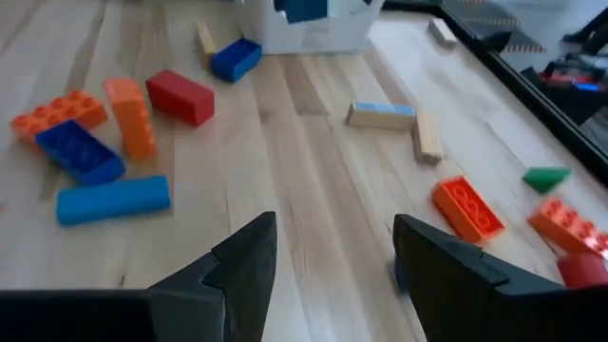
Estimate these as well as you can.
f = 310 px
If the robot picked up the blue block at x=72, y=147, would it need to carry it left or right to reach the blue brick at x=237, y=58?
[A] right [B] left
[A] right
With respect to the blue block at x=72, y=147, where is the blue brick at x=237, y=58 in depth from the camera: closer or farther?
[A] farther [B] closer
[A] farther
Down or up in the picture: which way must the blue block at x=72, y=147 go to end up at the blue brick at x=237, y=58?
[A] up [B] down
[A] up
